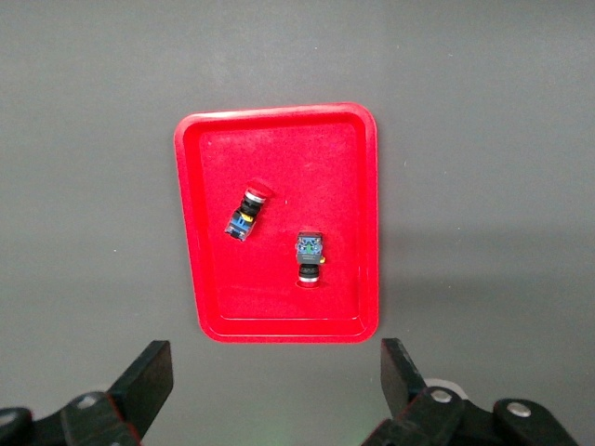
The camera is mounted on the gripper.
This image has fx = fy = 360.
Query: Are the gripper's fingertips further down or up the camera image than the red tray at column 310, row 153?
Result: down
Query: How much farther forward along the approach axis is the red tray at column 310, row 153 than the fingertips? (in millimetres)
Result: ~338mm
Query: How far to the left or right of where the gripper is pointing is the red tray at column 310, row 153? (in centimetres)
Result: 2.4cm to the right
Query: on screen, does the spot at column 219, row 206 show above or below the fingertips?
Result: above
